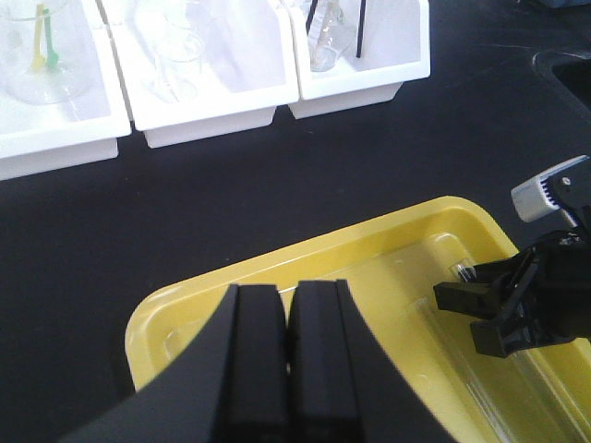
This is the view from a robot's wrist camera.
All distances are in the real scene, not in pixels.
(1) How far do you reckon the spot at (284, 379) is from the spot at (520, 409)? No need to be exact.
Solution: Taking depth into account, the spot at (284, 379) and the spot at (520, 409) are 35 centimetres apart.
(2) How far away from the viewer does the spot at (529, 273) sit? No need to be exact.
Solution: The range from the camera to the spot at (529, 273) is 30 centimetres.
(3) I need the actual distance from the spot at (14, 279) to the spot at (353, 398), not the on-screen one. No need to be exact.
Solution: The direct distance between the spot at (14, 279) and the spot at (353, 398) works out to 35 centimetres.
